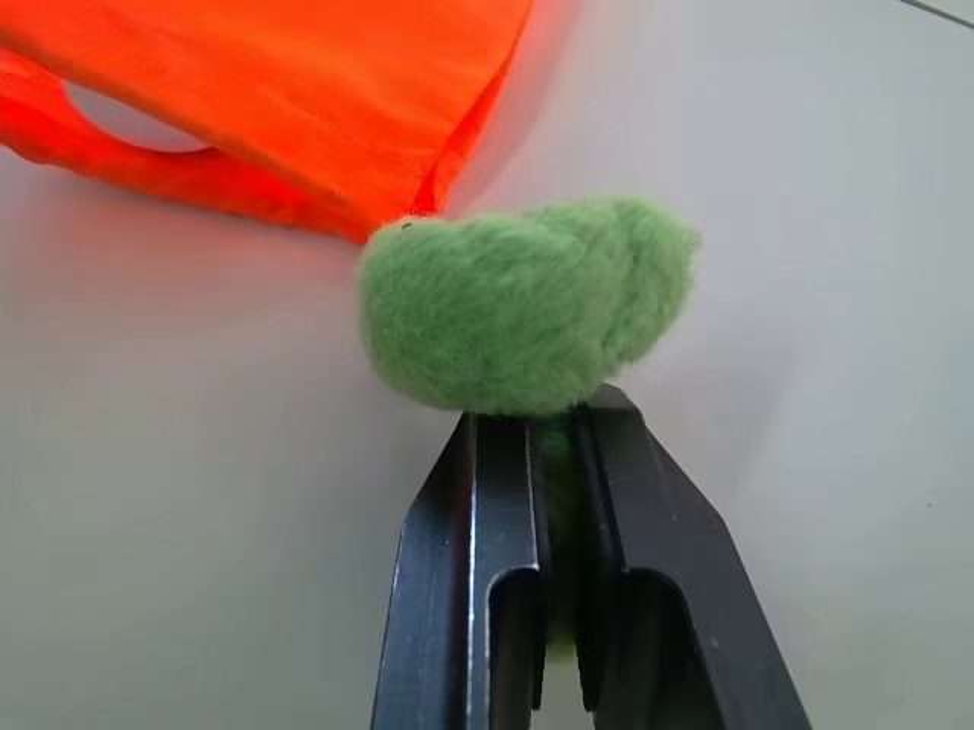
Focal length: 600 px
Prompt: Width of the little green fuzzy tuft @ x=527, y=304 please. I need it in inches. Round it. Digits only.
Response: 1

